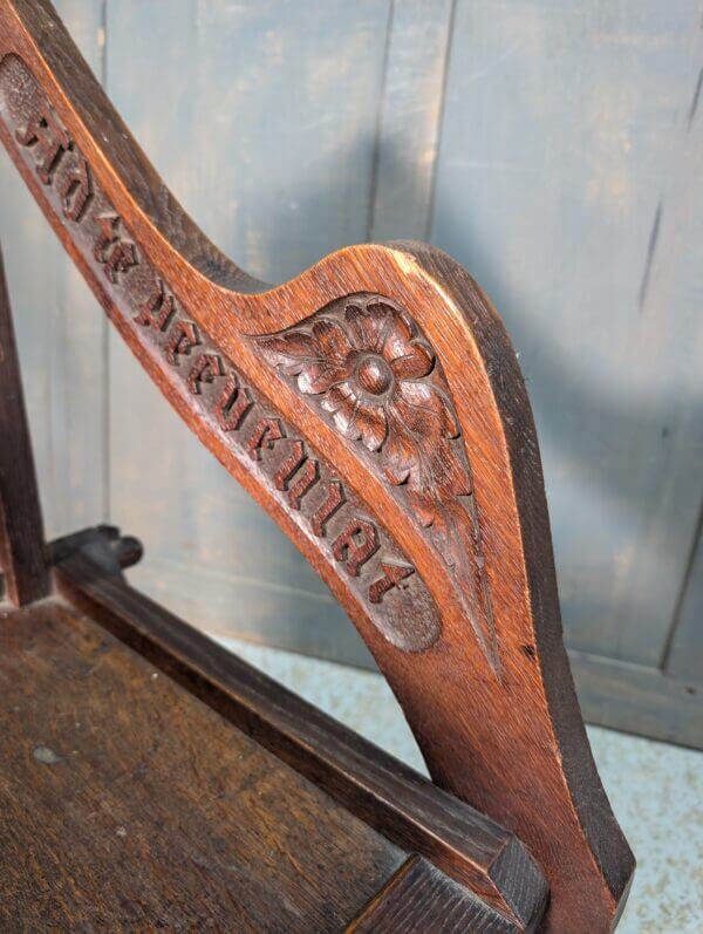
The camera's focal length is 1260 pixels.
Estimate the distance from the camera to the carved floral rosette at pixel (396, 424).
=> approx. 56.9 centimeters
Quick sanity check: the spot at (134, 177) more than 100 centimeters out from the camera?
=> nope
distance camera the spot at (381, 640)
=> approx. 62.9 centimeters
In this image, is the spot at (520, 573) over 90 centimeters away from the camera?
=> nope
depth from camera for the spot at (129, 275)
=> approx. 67.8 centimeters
